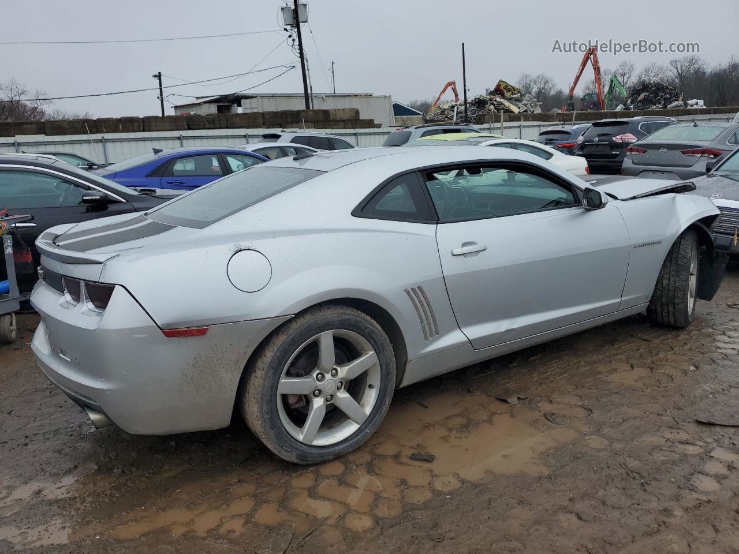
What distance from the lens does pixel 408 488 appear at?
273 cm

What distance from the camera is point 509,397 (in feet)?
11.8

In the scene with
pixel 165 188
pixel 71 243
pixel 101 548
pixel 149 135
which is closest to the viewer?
pixel 101 548

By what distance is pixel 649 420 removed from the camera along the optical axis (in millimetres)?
3264

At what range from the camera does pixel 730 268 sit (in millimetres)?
6809

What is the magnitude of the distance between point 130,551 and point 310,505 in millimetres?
734

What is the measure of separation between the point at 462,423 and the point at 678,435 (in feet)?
3.57

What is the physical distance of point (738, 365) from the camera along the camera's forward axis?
13.1ft

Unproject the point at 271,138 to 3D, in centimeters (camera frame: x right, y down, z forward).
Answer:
(-267, -375, 1647)

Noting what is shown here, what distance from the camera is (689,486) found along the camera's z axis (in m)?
2.67

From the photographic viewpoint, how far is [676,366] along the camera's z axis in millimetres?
3996

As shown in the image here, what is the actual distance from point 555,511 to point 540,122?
28.5m

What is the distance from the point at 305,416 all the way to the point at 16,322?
3.95 m

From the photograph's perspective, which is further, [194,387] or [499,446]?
[499,446]

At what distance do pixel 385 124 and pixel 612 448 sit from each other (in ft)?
119

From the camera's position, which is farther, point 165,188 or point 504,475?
point 165,188

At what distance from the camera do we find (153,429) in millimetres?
2621

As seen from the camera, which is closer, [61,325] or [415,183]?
[61,325]

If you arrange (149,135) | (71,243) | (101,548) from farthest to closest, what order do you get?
1. (149,135)
2. (71,243)
3. (101,548)

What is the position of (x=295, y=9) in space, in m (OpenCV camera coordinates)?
(-3.69, -13.42, 30.44)

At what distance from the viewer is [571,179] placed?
12.8 feet

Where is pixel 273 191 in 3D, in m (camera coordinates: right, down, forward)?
(-0.49, -0.44, 3.12)

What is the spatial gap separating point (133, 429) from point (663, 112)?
34.4 metres
